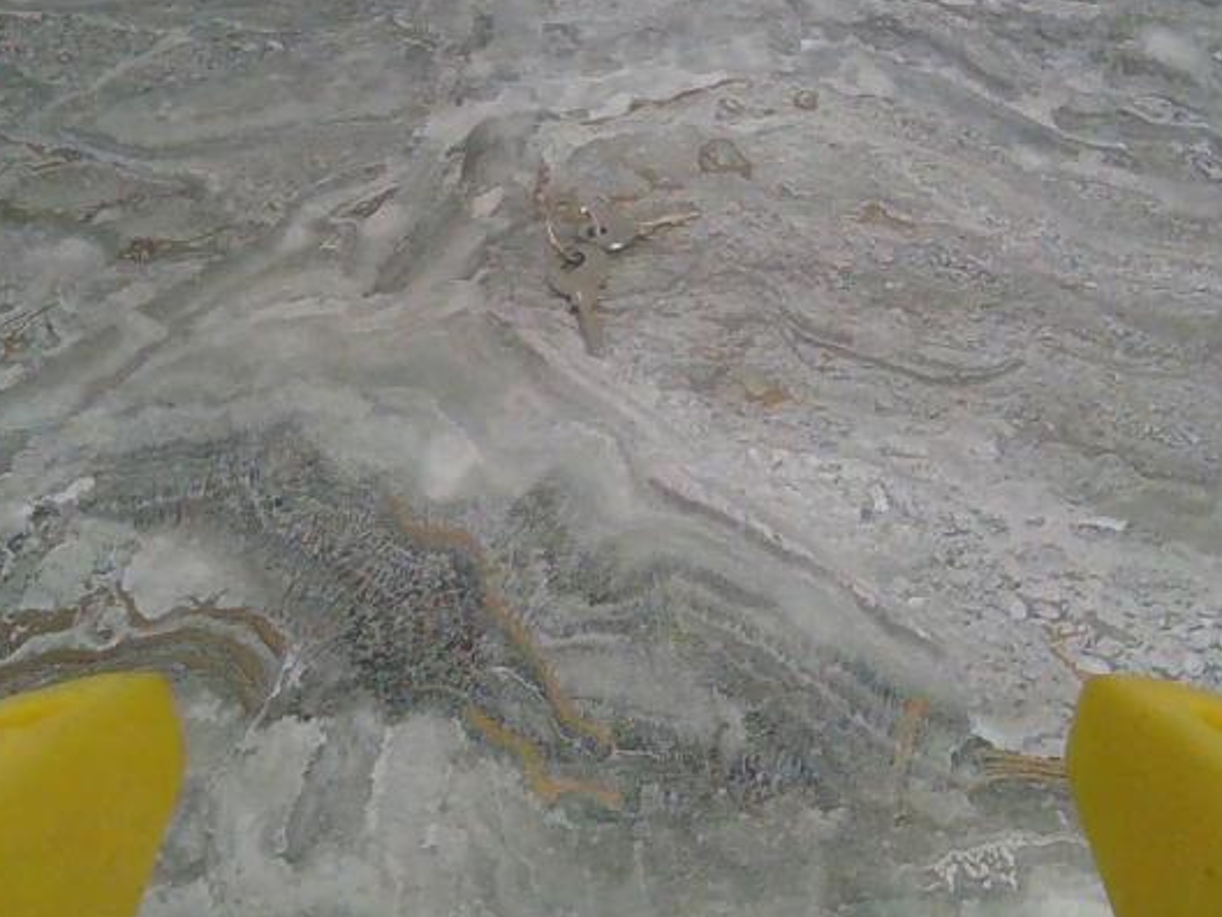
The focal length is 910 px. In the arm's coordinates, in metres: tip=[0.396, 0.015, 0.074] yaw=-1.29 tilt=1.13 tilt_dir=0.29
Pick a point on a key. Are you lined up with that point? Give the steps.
Key: pixel (584, 260)
Spot straight below the gripper: (624, 855)
Offset right in the picture ≈ -0.010 m
Offset up in the picture ≈ 0.126 m
Picture right, in the arm's axes = (cos(yaw), sin(yaw)) = (cos(-1.29), sin(-1.29)) = (0.277, -0.961)
Picture up, in the arm's axes = (-sin(yaw), cos(yaw)) = (0.961, 0.277)
Move = offset right * picture right + offset up * picture up = -0.010 * (0.277, -0.961) + 0.126 * (0.961, 0.277) = (0.118, 0.045) m
New position = tip + move = (0.396, 0.015) + (0.118, 0.045) = (0.514, 0.060) m
Distance to move = sqrt(0.118^2 + 0.045^2) = 0.126 m
Lined up (within 0.02 m)? 0.126 >= 0.02, so no
